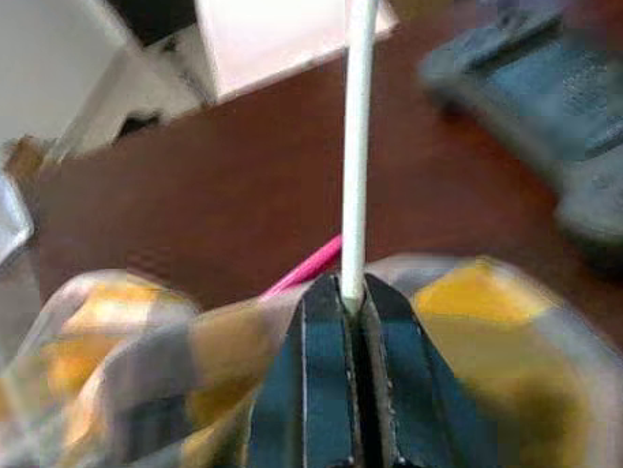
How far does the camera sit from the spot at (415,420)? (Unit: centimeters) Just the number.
7.0

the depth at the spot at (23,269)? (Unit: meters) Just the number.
0.558

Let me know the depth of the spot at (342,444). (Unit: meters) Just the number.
0.067

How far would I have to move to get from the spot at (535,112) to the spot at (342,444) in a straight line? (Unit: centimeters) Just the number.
28.3

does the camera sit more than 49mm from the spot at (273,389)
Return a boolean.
True

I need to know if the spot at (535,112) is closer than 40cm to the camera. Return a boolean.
True

